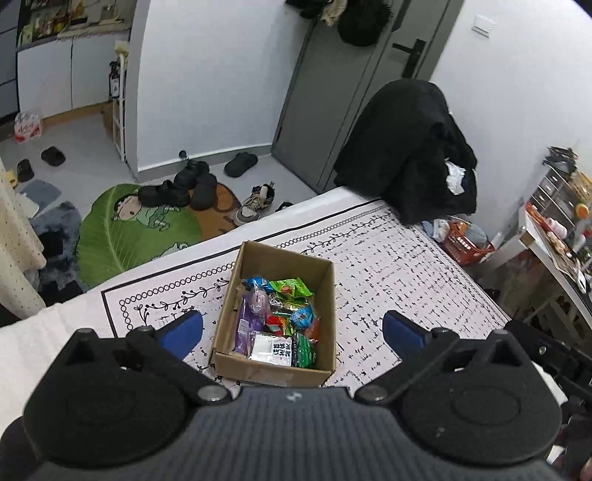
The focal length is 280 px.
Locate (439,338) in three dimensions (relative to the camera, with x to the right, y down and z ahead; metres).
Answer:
(0.053, 0.033, 0.086)

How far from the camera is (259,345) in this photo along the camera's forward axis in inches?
14.68

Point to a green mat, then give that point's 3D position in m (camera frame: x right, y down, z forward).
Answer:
(122, 236), at (-0.726, -0.042, 1.009)

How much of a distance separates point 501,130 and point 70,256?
1812mm

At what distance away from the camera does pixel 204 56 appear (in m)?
1.027

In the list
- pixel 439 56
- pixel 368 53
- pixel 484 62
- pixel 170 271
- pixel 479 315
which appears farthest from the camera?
pixel 368 53

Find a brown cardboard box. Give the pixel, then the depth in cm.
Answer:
[267,370], 32.1 cm

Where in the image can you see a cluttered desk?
(555, 240)

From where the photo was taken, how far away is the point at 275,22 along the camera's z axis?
3.589 ft

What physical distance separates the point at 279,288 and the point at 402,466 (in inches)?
16.68

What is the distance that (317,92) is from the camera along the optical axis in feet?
4.586

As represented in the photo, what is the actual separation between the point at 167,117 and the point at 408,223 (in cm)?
118.1

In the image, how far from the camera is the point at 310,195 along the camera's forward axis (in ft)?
5.296

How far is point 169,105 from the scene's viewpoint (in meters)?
1.109

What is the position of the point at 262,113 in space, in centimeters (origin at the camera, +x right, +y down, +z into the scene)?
(-18.5, -82.1, 154.6)

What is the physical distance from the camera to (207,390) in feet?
0.201

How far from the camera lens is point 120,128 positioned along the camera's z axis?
1.215m

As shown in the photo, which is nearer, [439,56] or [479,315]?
[479,315]

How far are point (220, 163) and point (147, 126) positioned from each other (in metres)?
0.550

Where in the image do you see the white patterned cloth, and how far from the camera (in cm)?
[407, 281], 60.8 cm

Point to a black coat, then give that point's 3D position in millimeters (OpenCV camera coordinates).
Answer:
(407, 148), at (308, -266, 662)

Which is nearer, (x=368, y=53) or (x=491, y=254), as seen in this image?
(x=491, y=254)
